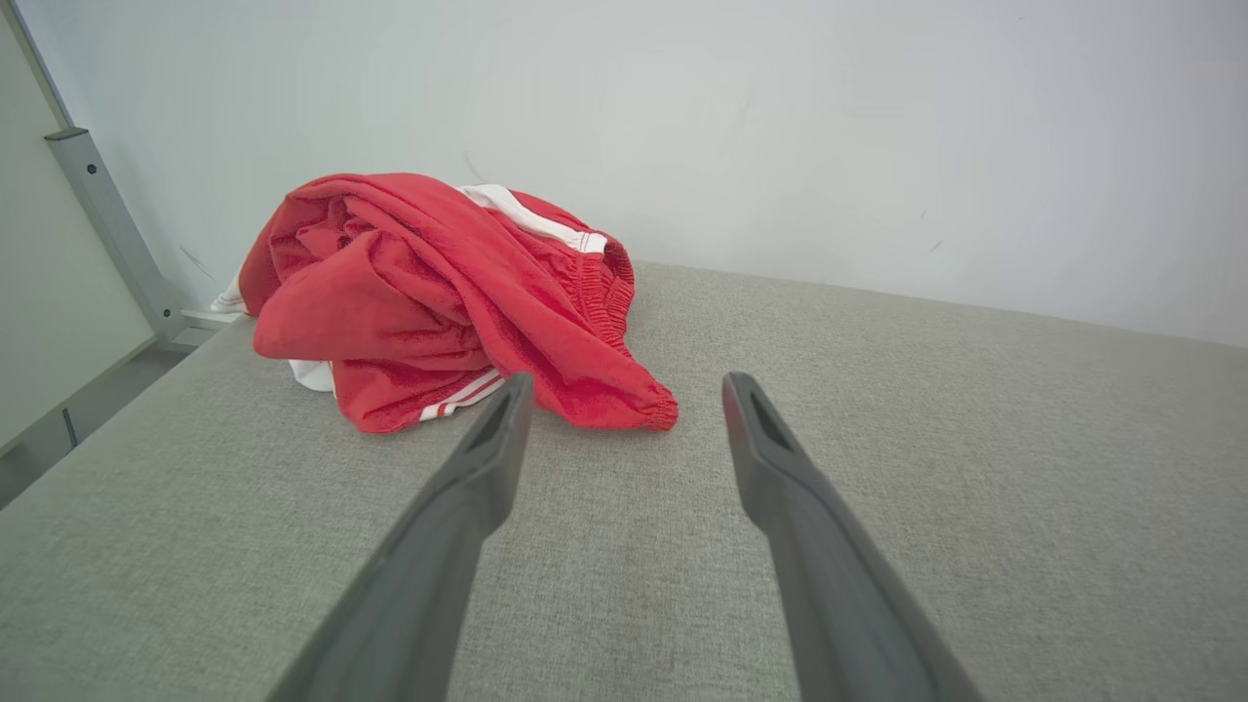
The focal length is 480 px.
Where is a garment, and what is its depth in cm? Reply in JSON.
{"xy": [440, 302], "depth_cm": 21.2}
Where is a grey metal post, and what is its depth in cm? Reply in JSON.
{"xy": [108, 225], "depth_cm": 57.2}
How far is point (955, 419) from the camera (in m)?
0.272
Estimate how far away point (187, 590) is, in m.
0.178
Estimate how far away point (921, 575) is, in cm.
19.7
